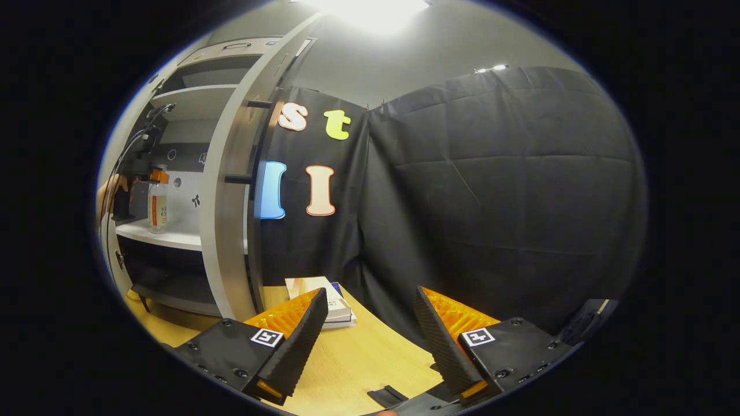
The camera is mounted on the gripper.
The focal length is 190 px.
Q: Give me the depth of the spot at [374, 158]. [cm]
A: Roughly 110.4 centimetres.
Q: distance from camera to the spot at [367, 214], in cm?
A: Its depth is about 107.5 centimetres.
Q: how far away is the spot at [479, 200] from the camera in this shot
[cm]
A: I'd estimate 64.1 centimetres.
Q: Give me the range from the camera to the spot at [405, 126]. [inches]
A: Roughly 37.0 inches from the viewpoint.
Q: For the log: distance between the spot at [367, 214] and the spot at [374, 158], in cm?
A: About 40.9 centimetres.
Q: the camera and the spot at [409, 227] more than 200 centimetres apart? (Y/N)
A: N.
